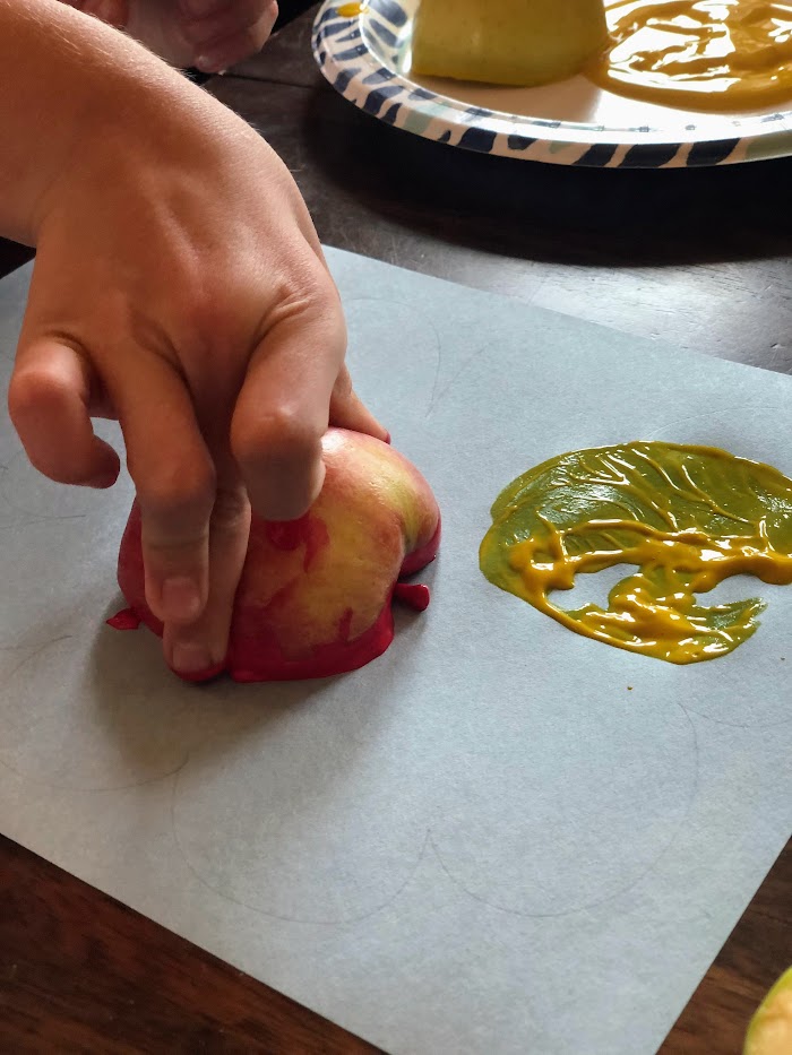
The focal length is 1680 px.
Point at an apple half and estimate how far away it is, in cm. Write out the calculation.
Position in the image: (320, 569)
Edge pixels: (119, 628), (433, 496)
Apparent span = √((433 − 119)² + (628 − 496)²) = 341 px
True span ≈ 7.2 cm
Distance from the camera = focal length × true span ÷ apparent span = 1680 × 7.2 ÷ 341 = 35.5 cm
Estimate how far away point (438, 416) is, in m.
0.410
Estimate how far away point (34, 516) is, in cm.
39.2
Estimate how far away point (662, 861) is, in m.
0.312
